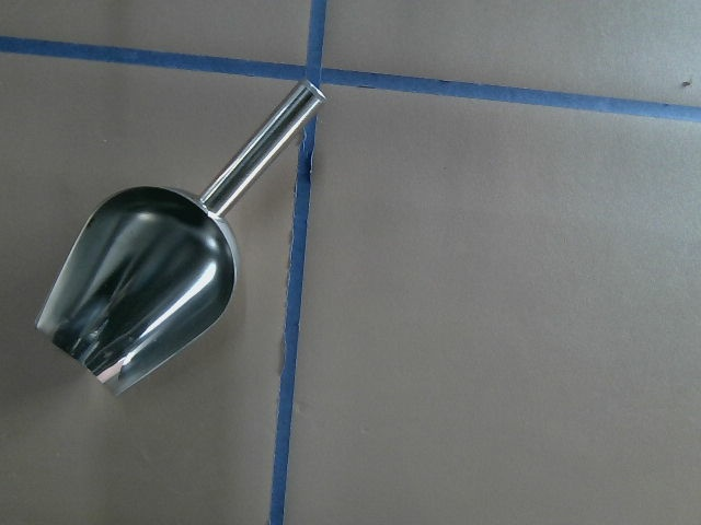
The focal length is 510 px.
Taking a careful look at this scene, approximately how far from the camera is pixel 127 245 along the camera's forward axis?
0.311m

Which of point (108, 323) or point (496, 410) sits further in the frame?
point (496, 410)

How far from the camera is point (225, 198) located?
0.299 meters

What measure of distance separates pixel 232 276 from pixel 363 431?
148 millimetres

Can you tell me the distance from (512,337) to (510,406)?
50 millimetres

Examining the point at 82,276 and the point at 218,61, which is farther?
the point at 218,61

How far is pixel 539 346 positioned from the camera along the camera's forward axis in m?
0.360

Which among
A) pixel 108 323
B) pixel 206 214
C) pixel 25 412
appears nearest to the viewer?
pixel 206 214

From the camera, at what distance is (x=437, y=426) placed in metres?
0.361

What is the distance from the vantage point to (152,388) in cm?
34.9

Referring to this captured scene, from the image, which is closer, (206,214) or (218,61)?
(206,214)

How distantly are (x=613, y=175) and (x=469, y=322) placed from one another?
0.144m

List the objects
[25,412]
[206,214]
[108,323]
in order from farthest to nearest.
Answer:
[25,412]
[108,323]
[206,214]

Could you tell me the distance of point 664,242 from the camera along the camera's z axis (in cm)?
35.8

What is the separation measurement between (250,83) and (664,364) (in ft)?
1.157

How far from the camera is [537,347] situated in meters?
0.360

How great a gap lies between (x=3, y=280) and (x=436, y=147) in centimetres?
30.6

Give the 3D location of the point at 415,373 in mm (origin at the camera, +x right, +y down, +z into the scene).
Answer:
(45, 80, 357)

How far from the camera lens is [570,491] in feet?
1.211

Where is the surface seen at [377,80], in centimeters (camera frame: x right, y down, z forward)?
(1.7, -12.2, 34.1)

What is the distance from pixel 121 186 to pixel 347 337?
184 millimetres

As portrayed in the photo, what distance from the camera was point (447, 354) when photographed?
358 millimetres

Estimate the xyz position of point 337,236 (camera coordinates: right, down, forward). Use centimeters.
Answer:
(-1.0, -1.7, 34.8)
